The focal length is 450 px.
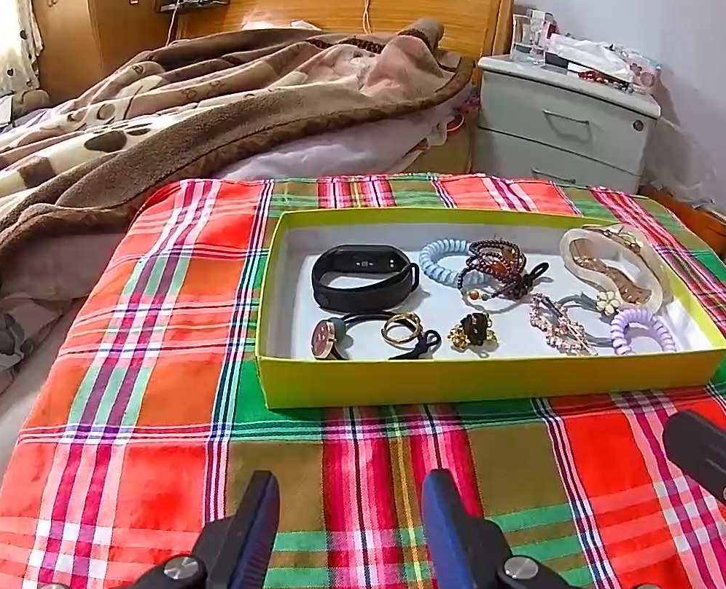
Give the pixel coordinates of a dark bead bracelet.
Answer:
(496,269)

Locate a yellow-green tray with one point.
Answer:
(487, 381)

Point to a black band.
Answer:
(364, 279)

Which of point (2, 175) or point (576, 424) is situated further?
point (2, 175)

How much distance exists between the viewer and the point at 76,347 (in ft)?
0.78

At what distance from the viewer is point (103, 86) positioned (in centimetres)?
103.0

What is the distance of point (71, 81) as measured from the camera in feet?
5.34

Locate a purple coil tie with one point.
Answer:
(641, 333)

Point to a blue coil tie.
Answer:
(433,265)

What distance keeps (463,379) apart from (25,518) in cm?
21.9

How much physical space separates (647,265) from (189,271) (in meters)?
0.31

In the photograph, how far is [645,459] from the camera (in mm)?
183

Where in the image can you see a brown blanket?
(25, 185)

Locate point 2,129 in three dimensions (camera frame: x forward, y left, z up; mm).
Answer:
(1501, 1653, 871)

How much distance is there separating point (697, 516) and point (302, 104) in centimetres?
68.8

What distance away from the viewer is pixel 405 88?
0.81 m

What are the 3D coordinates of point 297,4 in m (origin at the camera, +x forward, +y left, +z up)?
(1.390, 0.223, 1.084)

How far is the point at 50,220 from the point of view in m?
0.37

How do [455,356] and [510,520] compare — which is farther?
[455,356]

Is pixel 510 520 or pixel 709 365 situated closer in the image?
pixel 510 520

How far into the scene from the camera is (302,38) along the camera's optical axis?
1224 millimetres

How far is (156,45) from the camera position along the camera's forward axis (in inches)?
63.66

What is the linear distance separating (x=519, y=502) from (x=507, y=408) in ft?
0.17
